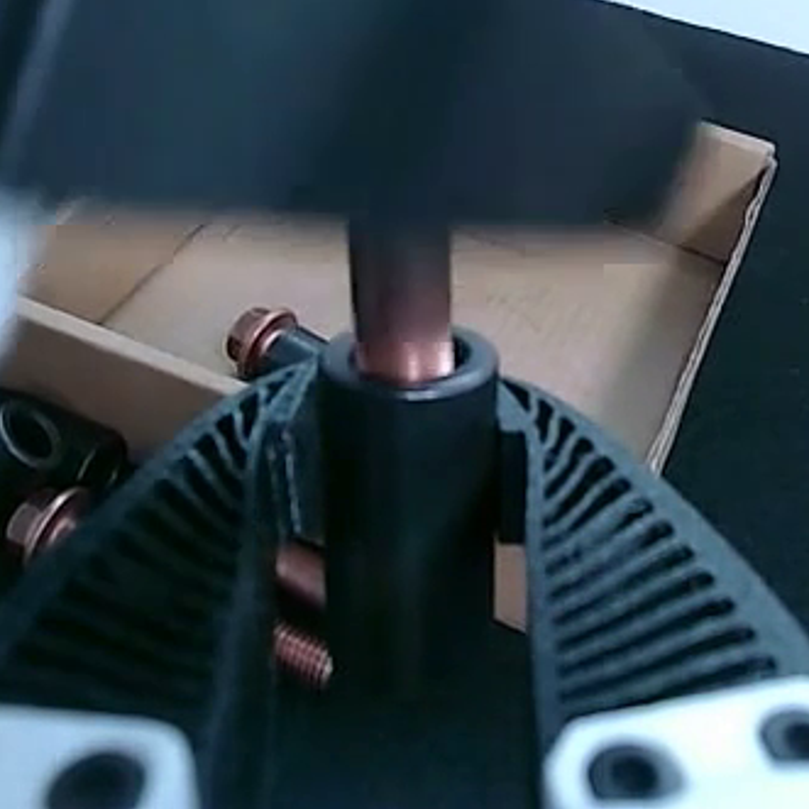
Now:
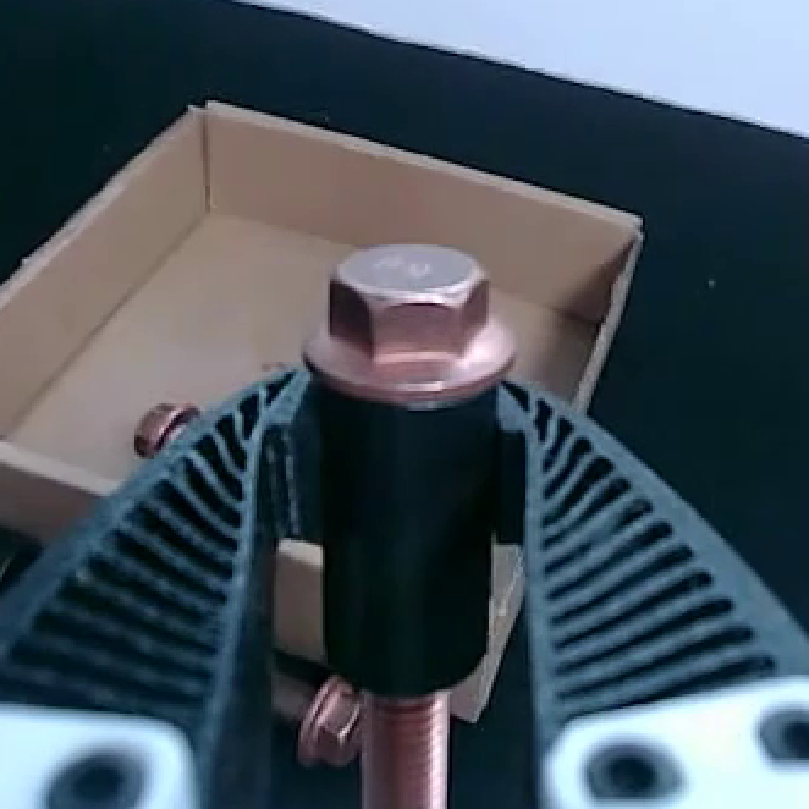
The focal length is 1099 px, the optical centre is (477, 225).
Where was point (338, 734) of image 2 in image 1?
hidden
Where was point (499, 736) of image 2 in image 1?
hidden
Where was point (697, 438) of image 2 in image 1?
out of view
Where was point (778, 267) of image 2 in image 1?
out of view
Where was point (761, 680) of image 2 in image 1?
on the gripper
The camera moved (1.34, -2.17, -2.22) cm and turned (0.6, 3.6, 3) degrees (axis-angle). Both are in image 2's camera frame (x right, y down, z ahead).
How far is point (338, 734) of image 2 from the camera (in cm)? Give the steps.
Same point in image 1: hidden, so can't triangulate
Depth ≈ 24.0 cm
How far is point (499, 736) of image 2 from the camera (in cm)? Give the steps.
Same point in image 1: hidden, so can't triangulate
Depth ≈ 23.7 cm
